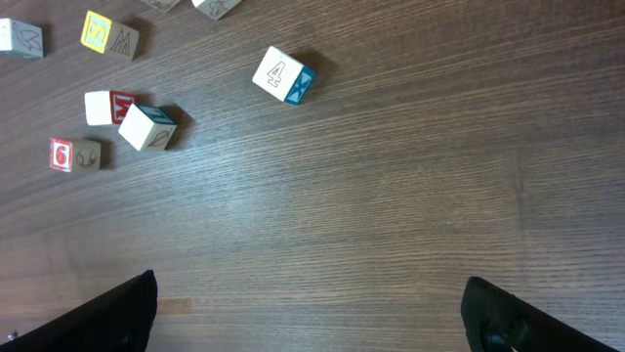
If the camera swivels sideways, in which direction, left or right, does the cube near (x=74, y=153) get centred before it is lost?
left

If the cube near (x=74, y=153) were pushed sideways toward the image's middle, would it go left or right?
right

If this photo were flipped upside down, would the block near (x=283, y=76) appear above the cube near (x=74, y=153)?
no

